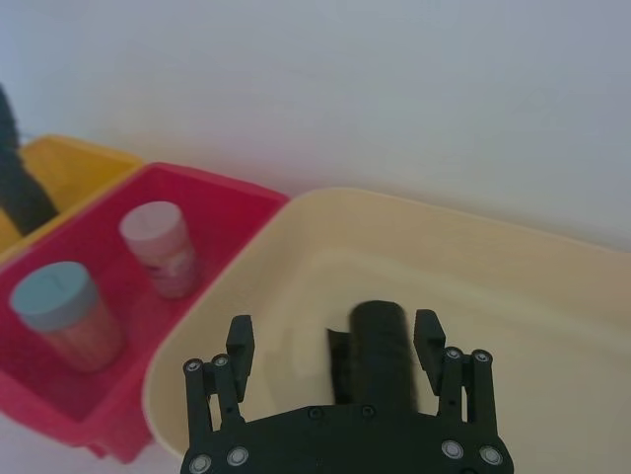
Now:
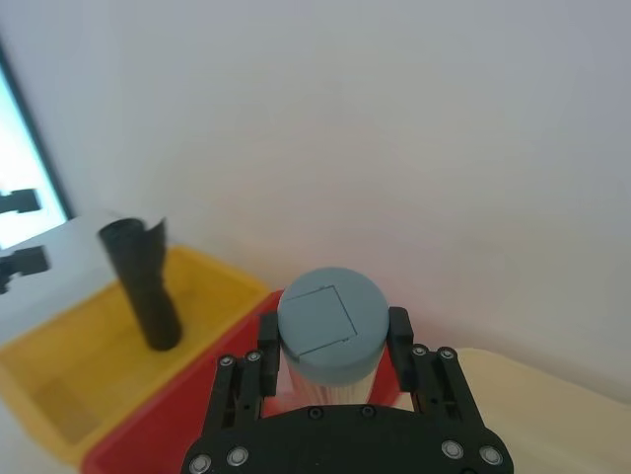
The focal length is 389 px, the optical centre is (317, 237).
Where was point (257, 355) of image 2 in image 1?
on the gripper
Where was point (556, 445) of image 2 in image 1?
[343, 255]
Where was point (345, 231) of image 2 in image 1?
[153, 117]
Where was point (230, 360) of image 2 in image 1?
on the gripper
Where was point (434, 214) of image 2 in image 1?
[213, 72]
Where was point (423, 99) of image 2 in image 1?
out of view
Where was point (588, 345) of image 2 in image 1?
[358, 164]
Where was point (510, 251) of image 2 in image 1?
[279, 90]
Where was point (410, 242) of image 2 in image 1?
[207, 110]
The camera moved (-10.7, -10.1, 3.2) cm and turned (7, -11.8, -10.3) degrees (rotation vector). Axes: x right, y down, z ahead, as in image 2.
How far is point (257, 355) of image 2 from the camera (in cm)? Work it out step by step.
Match in image 1: it moves with the camera, so can't triangulate
Depth ≈ 14.8 cm
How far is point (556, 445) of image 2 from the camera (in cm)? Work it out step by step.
Match in image 1: (343, 255)
Lens distortion: small
With the camera's turn undone = (343, 255) rotated by (-7, 11.8, 10.3) degrees = (418, 317)
Disparity in x = 418 − 556 = -138 px
Pixels from centre = 418 − 317 = 101 px
Depth = (focal length × move right − pixels from centre × move ahead) ÷ disparity = (389 × (-10.7) − 101 × 3.2) ÷ (-138) = (-4162.3 − 323.2) ÷ (-138) = -4485.5 ÷ (-138) = 32.5 cm
